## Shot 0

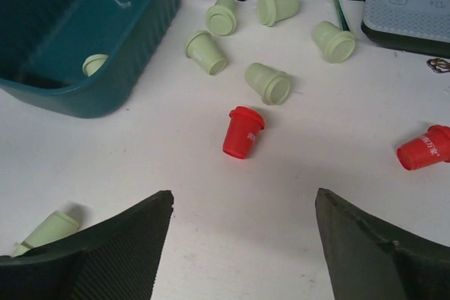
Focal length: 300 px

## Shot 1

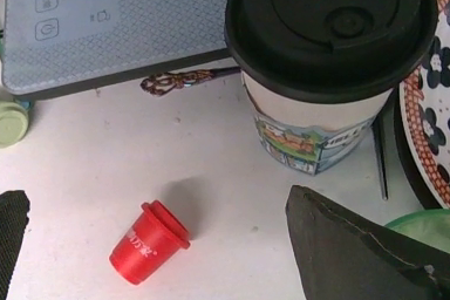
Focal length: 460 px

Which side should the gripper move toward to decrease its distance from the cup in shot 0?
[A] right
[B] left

A

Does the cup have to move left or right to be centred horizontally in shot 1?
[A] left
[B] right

B

